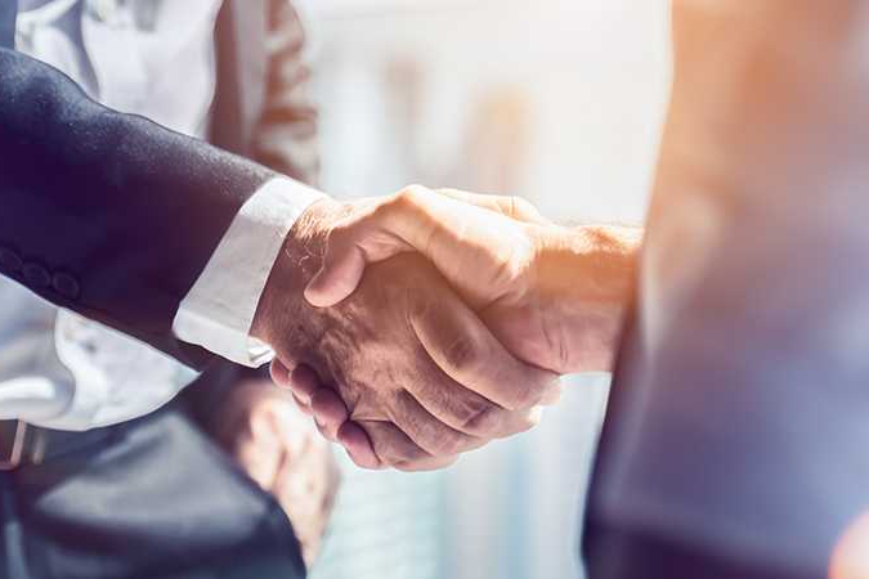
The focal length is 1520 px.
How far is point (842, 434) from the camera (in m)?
0.396
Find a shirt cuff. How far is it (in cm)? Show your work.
Location: (242, 274)
Opposite edges: (207, 349), (287, 179)
Size in pixels = sqrt((287 - 207)**2 + (349 - 179)**2) = 188 px
Actual size ~ 7.5 cm
Distance = focal length * actual size / size in pixels = 1520 * 7.5 / 188 = 60.6 cm
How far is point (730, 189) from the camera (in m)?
0.403
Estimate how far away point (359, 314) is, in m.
0.622
